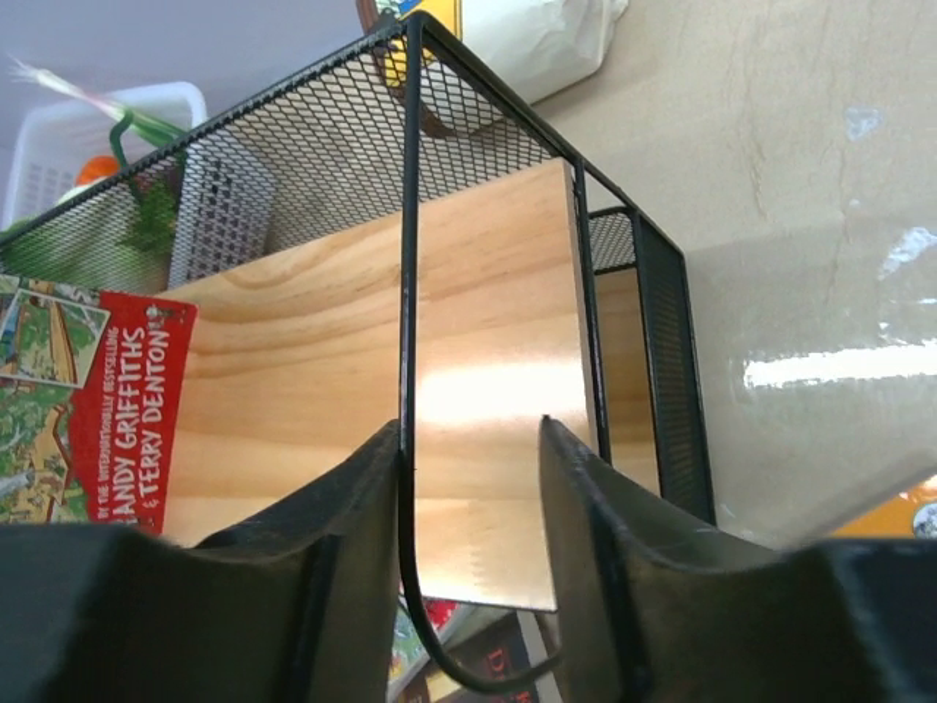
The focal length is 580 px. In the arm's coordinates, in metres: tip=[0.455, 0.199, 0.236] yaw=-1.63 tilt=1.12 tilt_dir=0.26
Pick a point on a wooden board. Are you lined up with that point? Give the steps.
Wooden board: pixel (290, 372)
Where the gripper would land if lowered vertically: (685, 439)
Offset right in the image ≈ -0.131 m
Offset up in the image ≈ 0.028 m
Image right, in the arm's axes = (cos(yaw), sin(yaw)) = (cos(-1.63), sin(-1.63)) = (-0.059, -0.998)
Image up, in the arm's axes = (-sin(yaw), cos(yaw)) = (0.998, -0.059)
Move = offset right · image right + offset up · image up = -0.131 · (-0.059, -0.998) + 0.028 · (0.998, -0.059) = (0.036, 0.129) m
New position = tip + move = (0.455, 0.199) + (0.036, 0.129) = (0.491, 0.328) m
Distance to move = √(0.036² + 0.129²) = 0.134 m
Lined up (within 0.02 m)? 0.134 ≥ 0.02, so no
